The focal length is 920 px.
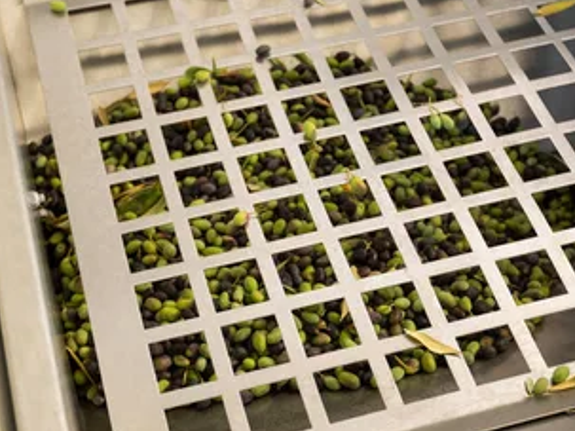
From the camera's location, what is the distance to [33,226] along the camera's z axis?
0.98 m

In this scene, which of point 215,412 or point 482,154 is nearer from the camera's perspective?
point 215,412

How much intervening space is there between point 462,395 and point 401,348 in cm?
9

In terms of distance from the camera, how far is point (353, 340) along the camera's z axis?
1.10 meters

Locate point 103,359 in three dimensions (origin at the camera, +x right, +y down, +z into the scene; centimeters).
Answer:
(-20, 16, 101)

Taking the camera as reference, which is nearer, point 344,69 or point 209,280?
point 209,280

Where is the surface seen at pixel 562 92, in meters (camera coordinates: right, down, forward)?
(0.41, -0.19, 1.40)

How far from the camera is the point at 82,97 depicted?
47.3 inches

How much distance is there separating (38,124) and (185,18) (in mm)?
254

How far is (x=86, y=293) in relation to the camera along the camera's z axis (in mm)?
1060

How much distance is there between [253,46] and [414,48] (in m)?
0.27

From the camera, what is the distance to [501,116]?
1.38m

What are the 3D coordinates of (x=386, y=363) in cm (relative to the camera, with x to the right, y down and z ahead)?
(11, 17, 103)

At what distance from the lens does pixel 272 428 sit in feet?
3.57

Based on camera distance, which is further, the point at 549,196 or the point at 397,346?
the point at 549,196

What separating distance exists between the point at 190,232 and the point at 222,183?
13cm

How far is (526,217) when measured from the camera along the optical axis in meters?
1.24

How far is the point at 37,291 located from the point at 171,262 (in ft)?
0.99

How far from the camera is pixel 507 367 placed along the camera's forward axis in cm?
115

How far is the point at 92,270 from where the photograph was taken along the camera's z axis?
108cm

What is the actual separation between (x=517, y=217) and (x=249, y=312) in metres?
0.43
